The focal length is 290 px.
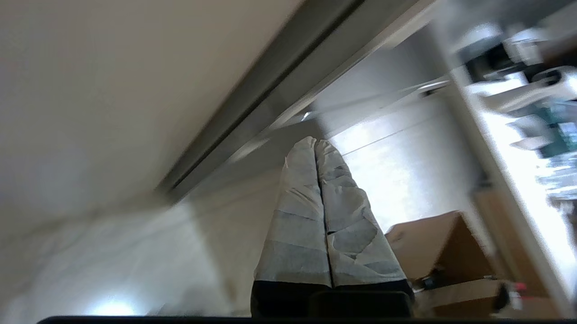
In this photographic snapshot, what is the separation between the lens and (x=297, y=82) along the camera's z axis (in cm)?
42.2

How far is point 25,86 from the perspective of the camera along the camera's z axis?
25.5 cm

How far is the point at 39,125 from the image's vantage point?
31.9 cm

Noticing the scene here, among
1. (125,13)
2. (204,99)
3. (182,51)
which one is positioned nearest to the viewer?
(125,13)

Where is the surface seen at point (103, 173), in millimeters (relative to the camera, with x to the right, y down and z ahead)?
(-352, 18, 547)

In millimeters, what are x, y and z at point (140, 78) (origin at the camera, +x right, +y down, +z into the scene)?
(-168, -97, 328)

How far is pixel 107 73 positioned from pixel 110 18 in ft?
0.256

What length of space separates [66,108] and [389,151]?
1.772 meters

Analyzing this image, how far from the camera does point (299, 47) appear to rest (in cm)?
38.6

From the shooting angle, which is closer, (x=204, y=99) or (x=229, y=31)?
(x=229, y=31)

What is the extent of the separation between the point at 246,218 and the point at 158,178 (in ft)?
1.491

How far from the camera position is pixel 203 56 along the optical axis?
1.161 ft

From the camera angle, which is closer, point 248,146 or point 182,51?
point 182,51

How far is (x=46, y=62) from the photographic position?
0.241m

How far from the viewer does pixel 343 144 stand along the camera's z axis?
5.435 ft

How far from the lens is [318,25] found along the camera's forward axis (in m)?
0.352

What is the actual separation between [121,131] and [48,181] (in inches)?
6.33

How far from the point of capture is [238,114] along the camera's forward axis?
54.6 centimetres

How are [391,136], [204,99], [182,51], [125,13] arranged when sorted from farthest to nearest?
1. [391,136]
2. [204,99]
3. [182,51]
4. [125,13]

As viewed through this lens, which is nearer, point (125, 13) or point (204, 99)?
point (125, 13)

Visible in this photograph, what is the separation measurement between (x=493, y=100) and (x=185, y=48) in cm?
73.2

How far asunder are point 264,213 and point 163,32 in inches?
39.43

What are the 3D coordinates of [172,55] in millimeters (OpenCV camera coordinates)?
(-129, -119, 319)
